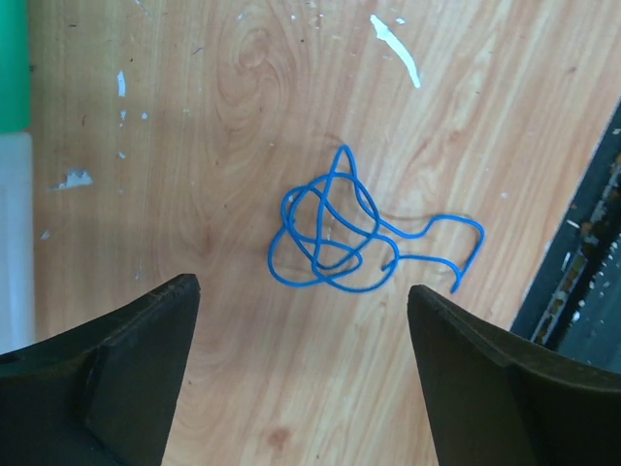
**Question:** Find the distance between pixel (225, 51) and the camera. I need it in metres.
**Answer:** 0.156 metres

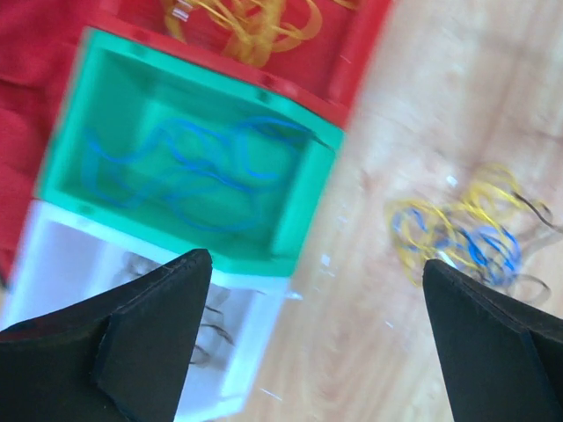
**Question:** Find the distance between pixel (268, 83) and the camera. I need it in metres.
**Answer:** 0.246 metres

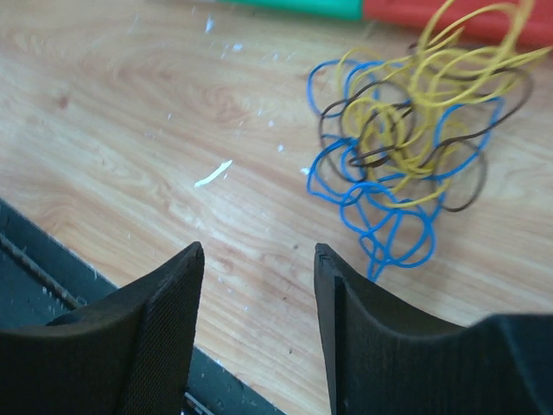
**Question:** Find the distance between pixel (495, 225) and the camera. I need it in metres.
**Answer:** 0.196 metres

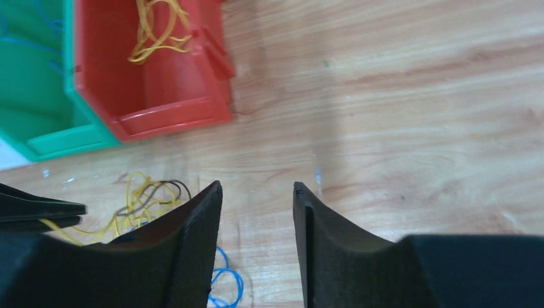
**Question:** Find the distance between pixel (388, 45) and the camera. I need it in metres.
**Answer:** 0.244 metres

